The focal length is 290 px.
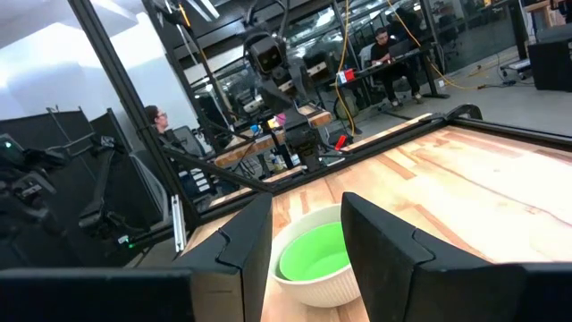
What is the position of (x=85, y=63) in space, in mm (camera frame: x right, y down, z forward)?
(-2063, -1006, 2977)

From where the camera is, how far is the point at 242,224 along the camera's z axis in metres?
0.078

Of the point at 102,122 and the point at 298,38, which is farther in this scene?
the point at 298,38

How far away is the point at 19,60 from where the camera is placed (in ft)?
9.262

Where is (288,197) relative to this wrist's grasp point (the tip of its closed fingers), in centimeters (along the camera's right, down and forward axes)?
(-0.3, 7.4, 62.9)

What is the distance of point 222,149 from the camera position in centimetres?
197.9

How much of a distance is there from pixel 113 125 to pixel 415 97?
3.661 metres

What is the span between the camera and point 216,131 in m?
2.374

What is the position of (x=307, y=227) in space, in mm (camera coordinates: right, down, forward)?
(32, 95, 415)

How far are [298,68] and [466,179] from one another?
0.343m

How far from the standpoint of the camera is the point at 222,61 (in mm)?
3703

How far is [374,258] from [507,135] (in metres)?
0.632

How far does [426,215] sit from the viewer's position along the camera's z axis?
17.22 inches

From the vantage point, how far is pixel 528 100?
8.697 ft

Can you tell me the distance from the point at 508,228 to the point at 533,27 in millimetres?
3888

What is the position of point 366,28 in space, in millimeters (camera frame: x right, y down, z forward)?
(1105, -1795, 3933)

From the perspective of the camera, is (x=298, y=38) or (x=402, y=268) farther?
(x=298, y=38)

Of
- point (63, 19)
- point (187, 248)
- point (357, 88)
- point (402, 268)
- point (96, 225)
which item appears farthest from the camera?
point (357, 88)

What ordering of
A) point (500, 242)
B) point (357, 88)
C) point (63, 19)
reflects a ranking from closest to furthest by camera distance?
point (500, 242)
point (63, 19)
point (357, 88)

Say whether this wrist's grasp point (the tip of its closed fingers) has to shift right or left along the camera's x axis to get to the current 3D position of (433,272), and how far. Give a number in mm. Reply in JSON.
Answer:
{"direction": "right", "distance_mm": 18}

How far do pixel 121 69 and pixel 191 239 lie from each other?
45.7cm

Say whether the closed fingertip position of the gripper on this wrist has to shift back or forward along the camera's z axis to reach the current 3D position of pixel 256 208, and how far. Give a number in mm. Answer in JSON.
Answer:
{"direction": "back", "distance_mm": 20}

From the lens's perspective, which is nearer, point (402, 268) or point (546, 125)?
point (402, 268)

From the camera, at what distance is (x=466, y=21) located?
3.868 meters

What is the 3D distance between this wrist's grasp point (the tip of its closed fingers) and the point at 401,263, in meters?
0.047

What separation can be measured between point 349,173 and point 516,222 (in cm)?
39.9

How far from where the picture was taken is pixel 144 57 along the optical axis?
3.296 m
